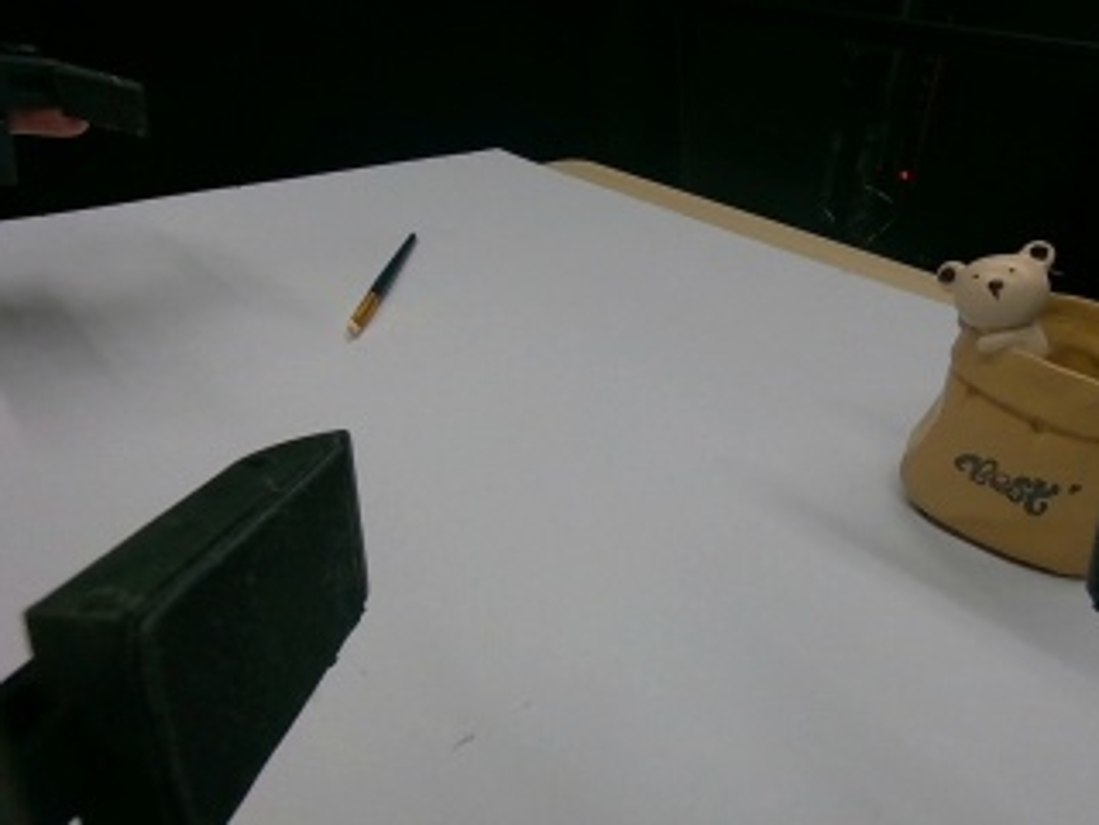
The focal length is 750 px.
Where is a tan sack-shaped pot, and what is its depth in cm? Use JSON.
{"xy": [1056, 448], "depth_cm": 23.6}
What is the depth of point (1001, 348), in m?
0.236
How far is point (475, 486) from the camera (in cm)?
28.7
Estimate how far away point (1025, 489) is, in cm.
24.7
